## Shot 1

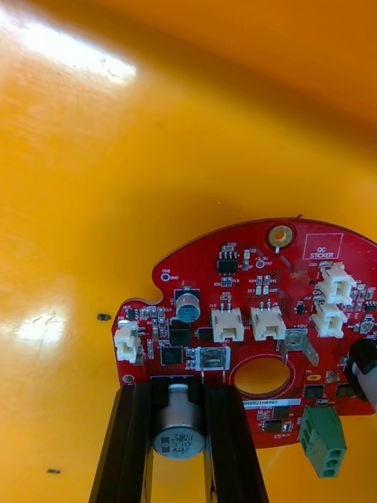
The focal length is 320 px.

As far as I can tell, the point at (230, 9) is 83 millimeters from the camera.
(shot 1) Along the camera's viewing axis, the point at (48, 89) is 85 millimeters out.
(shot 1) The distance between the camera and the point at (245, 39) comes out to 86 millimeters.
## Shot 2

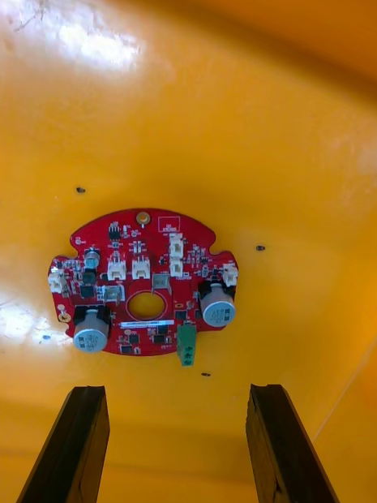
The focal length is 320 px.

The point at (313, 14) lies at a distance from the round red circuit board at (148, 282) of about 136 millimeters.
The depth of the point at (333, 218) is 167 millimeters.
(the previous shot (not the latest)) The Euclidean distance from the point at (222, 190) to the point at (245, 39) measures 42 millimeters.
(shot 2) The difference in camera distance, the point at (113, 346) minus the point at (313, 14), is 43 millimeters.
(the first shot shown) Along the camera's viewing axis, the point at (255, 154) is 98 millimeters out.
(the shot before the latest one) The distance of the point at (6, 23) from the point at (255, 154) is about 75 millimeters.
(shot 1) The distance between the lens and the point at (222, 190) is 101 millimeters.
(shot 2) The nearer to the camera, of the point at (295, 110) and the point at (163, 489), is the point at (295, 110).
